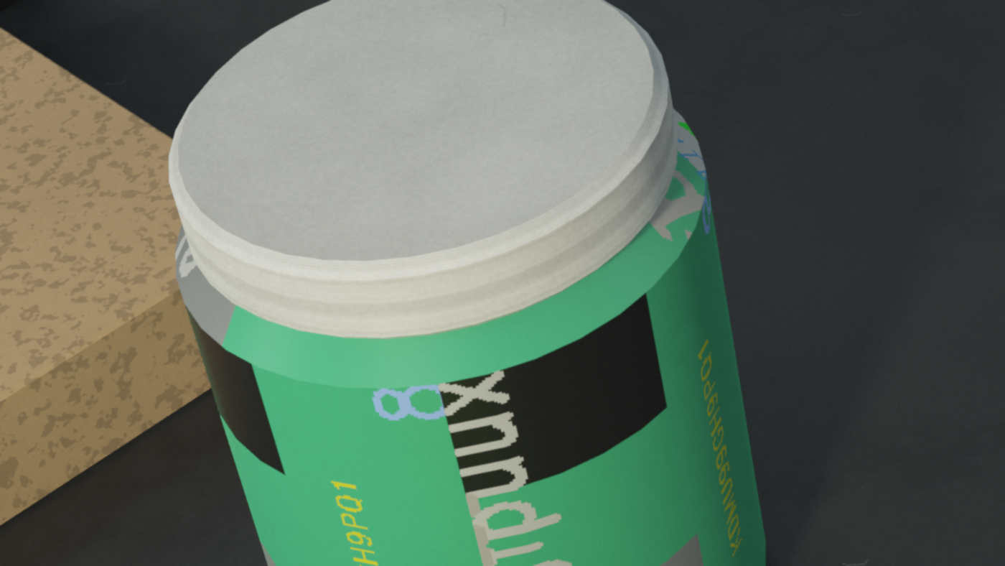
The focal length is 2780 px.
the jar seen at (464, 292) z-depth: 16.0 inches
true distance the jar seen at (464, 292) to the spot at (271, 374): 1.4 inches
the spot at (946, 345) to the spot at (231, 131) depth separation: 3.8 inches
sensor-to-spot at (271, 374) distance: 16.6 inches
the spot at (562, 355) camera depth: 16.3 inches
